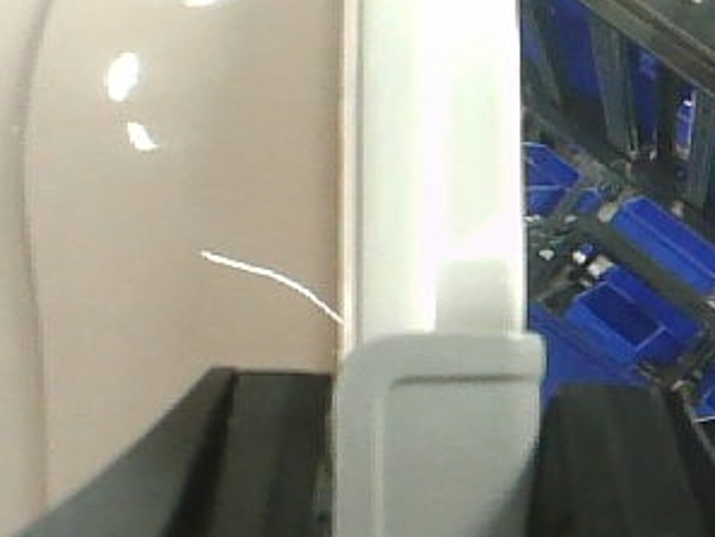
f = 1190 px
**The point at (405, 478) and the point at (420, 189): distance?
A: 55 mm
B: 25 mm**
B

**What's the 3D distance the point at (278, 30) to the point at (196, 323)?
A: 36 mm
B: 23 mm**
A

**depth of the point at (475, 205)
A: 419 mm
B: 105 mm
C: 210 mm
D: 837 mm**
B

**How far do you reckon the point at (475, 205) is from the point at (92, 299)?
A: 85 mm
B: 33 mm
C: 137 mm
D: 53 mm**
D

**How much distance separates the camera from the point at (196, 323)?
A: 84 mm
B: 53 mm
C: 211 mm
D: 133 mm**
D

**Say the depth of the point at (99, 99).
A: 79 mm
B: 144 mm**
B

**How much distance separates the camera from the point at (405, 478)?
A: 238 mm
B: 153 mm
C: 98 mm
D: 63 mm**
C

